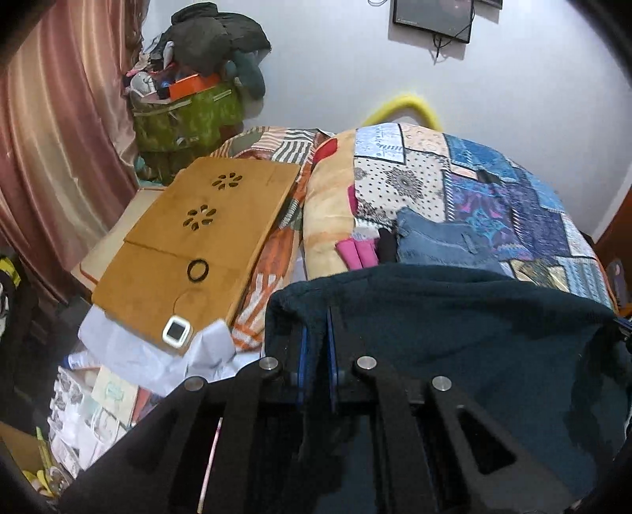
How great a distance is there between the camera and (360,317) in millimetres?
128

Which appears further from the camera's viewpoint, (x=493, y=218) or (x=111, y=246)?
(x=111, y=246)

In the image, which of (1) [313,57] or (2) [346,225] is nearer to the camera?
(2) [346,225]

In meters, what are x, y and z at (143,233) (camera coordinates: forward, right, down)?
(0.442, -0.388, -0.046)

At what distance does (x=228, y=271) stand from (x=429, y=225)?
1.188 feet

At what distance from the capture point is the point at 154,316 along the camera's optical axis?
0.33 meters

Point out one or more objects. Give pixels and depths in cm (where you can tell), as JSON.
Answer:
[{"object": "brown lap desk", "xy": [198, 236], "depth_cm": 44.1}, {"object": "green bag", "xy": [185, 118], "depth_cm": 97.0}, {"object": "curtain", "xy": [51, 150]}]

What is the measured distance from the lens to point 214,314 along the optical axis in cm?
34.4

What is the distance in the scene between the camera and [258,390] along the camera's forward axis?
64mm

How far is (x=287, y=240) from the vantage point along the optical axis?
49.4 cm

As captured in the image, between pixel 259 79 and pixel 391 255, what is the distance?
1.32 metres

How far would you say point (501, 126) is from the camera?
98.1 centimetres

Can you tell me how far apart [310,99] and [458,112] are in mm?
870

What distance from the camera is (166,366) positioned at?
0.35 meters

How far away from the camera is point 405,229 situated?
0.38 metres

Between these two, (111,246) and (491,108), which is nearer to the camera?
(111,246)

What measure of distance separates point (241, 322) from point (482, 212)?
0.58 m

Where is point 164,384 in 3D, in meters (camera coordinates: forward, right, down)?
(0.329, -0.276, 0.236)
